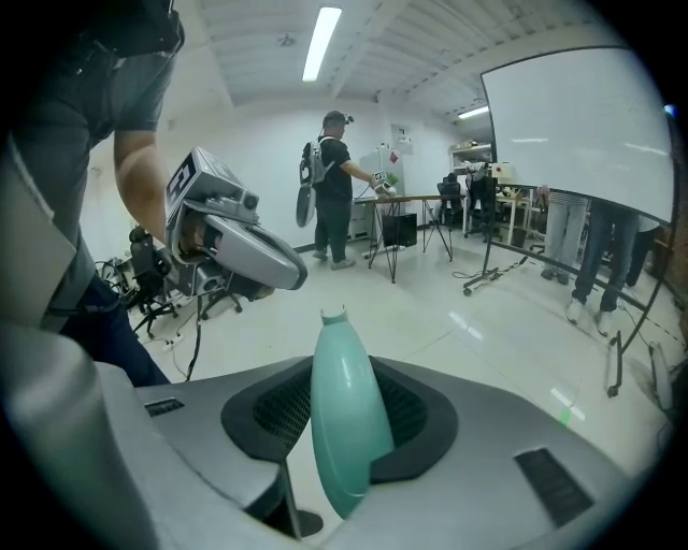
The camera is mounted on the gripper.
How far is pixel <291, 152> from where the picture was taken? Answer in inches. 116.4in
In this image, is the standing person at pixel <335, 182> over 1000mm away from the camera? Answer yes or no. yes
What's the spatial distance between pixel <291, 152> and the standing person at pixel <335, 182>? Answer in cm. 200.4cm
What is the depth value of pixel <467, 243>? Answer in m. 2.781m
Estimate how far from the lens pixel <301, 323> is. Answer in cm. 149.3cm
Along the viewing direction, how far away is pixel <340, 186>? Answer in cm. 193.6cm
